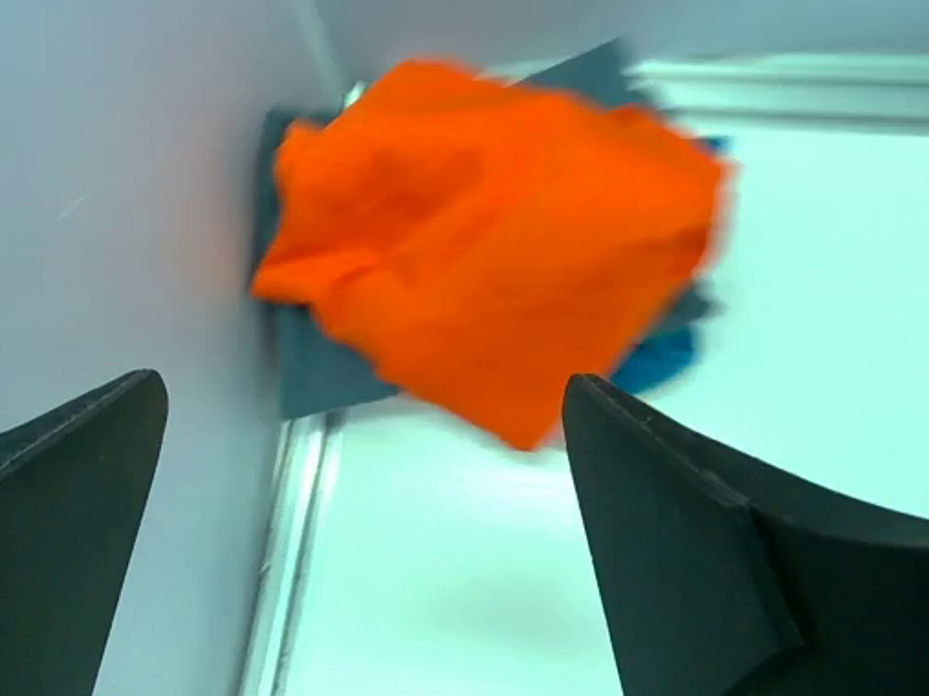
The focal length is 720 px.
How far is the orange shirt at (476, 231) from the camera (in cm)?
38.7
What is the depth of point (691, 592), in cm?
9.0
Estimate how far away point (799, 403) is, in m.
0.440
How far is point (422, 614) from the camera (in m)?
0.452
